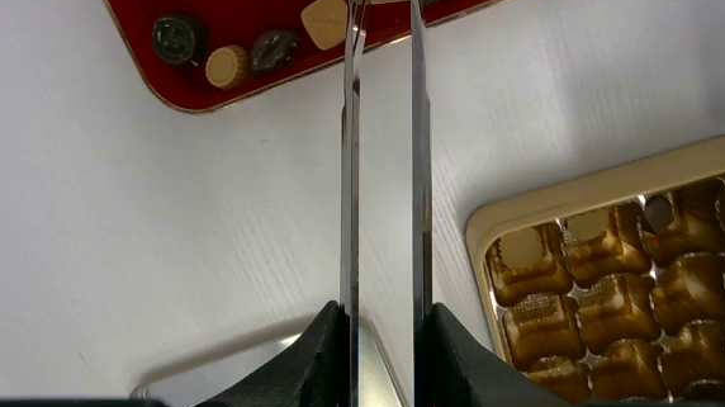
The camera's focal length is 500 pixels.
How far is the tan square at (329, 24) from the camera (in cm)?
25.0
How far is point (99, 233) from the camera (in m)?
0.314
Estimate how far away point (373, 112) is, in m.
0.290
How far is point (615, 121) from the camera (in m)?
0.291
